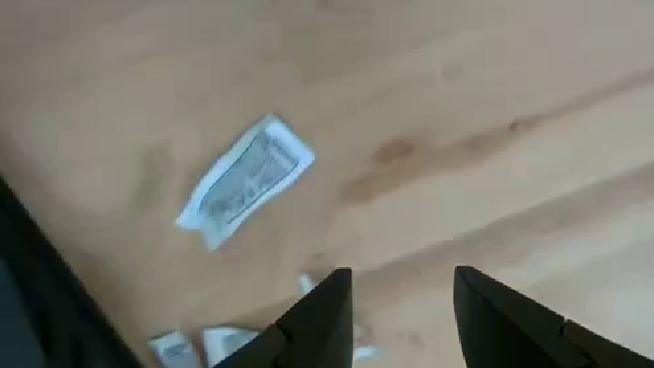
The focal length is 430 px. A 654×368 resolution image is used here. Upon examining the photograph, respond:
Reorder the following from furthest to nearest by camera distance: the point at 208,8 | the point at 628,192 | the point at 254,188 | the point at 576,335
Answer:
1. the point at 628,192
2. the point at 254,188
3. the point at 208,8
4. the point at 576,335

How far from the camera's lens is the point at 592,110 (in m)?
0.193

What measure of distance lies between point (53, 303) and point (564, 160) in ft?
0.768

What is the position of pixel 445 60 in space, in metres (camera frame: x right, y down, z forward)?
(0.050, -0.052, 0.180)

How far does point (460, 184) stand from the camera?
200 mm

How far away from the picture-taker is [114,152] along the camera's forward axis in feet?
0.599

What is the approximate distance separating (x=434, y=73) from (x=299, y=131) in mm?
63

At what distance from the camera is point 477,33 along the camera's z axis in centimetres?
17.8

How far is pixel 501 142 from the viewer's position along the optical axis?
0.639ft

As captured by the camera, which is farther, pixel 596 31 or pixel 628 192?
pixel 628 192

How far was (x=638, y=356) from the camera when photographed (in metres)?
0.057

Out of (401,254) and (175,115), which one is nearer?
(175,115)

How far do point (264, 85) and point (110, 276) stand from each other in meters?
0.112

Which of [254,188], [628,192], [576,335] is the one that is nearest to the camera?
[576,335]

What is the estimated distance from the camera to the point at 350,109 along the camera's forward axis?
184 mm

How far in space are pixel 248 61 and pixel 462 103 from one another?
0.093 m

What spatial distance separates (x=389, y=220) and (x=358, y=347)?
7.7 cm

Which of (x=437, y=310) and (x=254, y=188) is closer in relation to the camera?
(x=254, y=188)

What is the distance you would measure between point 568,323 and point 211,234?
0.158m

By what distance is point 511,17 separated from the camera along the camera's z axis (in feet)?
0.578

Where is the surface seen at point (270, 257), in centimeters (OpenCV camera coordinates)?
(-2.6, 3.5, 20.5)

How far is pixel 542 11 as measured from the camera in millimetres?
176

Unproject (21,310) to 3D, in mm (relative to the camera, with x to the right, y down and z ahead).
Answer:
(-115, 48, 167)
